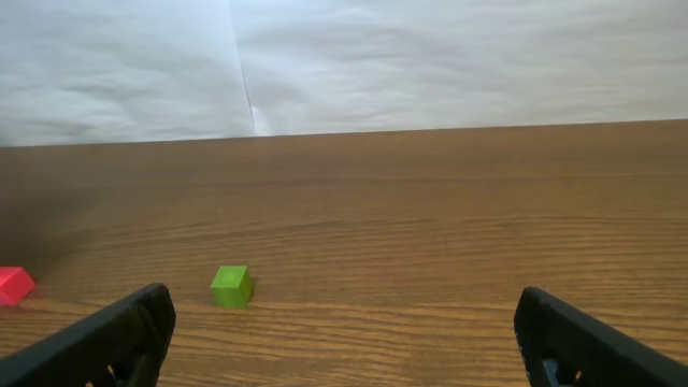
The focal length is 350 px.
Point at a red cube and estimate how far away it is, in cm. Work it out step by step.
Location: (17, 284)
Endpoints: (17, 267), (17, 303)
Size in pixels = 303 - 267 = 36 px
Physical size ~ 3.6 cm
Distance from the camera = focal length * physical size / size in pixels = 350 * 3.6 / 36 = 35.0 cm
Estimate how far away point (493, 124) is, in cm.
60.8
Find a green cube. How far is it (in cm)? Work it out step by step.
Location: (232, 284)
Endpoints: (211, 286), (252, 286)
Size in pixels = 252 - 211 = 41 px
Physical size ~ 3.5 cm
Distance from the camera = focal length * physical size / size in pixels = 350 * 3.5 / 41 = 29.9 cm
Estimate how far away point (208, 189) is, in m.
0.504
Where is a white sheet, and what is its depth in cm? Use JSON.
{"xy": [120, 71], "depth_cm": 61.2}
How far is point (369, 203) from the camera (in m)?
0.444
